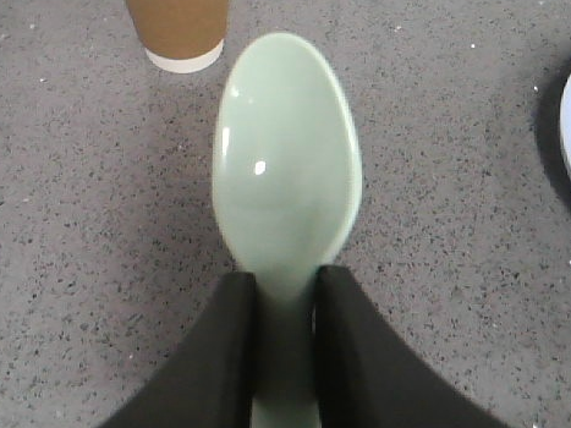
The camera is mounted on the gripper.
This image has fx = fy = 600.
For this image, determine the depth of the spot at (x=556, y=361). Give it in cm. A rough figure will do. Maybe 35 cm.
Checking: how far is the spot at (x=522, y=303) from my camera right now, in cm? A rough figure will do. I'd estimate 36 cm.
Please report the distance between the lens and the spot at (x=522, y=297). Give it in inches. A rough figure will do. It's 14 in away.
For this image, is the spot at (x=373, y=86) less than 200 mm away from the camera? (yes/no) no
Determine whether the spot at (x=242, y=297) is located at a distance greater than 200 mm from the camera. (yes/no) no
